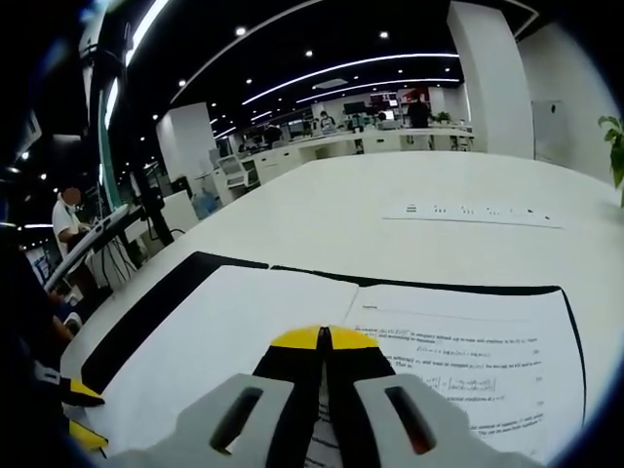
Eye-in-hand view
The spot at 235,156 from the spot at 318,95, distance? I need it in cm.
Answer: I get 394 centimetres.
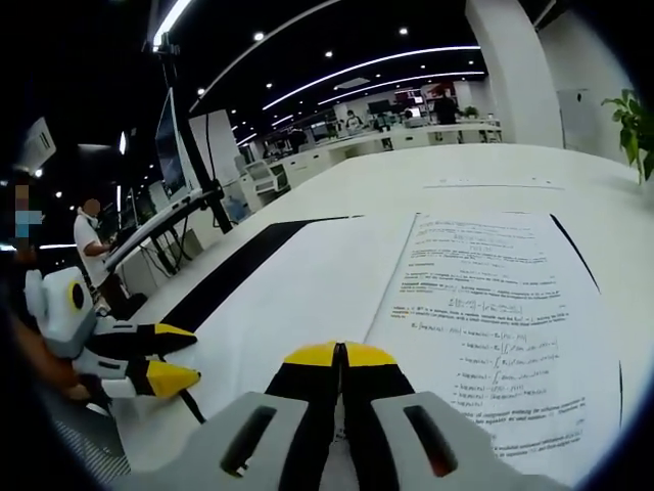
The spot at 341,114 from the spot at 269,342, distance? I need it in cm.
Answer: I get 636 centimetres.
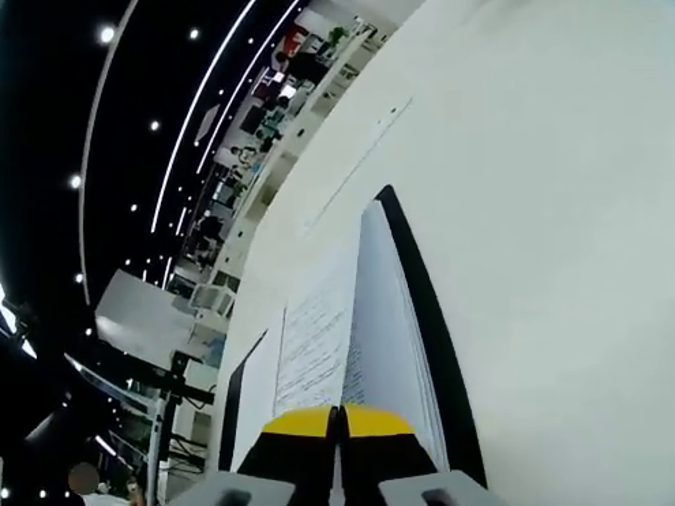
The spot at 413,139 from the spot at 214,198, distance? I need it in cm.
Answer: I get 594 centimetres.
